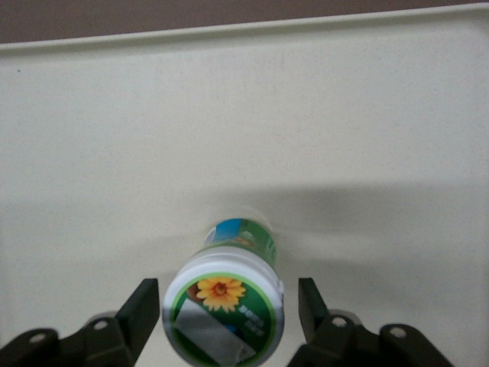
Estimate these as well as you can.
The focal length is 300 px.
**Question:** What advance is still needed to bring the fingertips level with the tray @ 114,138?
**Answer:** 6.1cm.

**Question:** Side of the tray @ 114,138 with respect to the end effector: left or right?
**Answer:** Left.

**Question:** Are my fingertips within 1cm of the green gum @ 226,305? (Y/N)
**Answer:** N.

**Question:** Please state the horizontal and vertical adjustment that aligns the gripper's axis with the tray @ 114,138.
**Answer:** 8.4cm to the left, 7.8cm up.

